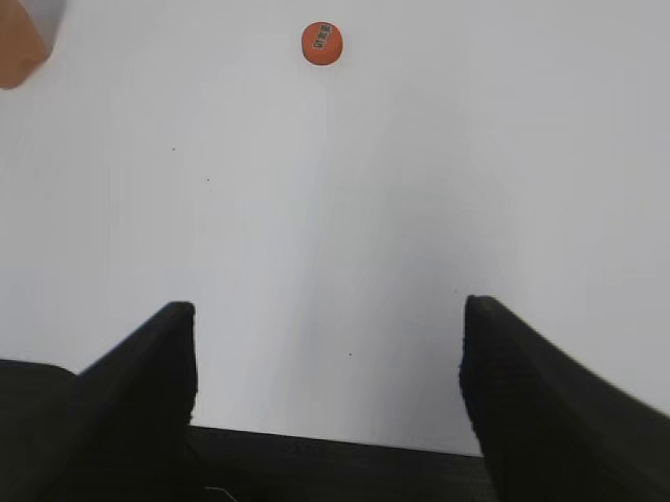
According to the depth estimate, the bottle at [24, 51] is 34.6 cm from the camera.
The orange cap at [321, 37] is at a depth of 35.1 cm.
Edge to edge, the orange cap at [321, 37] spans 2.7 cm.
